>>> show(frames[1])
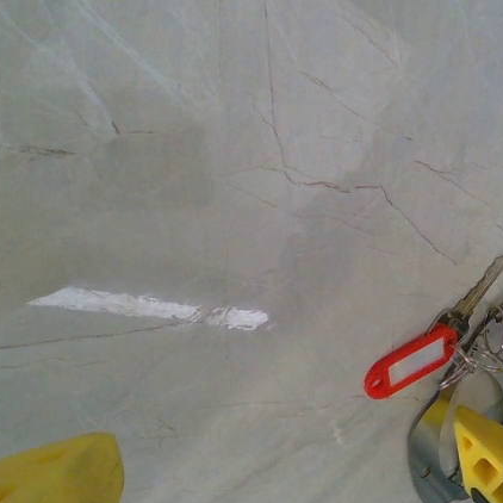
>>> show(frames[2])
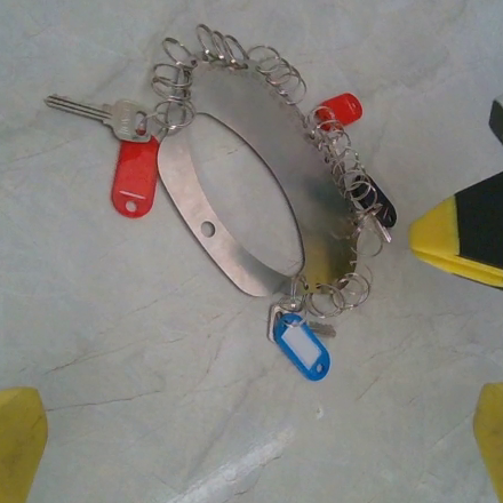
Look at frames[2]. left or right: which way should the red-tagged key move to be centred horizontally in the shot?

Right

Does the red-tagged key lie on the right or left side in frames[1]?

Right

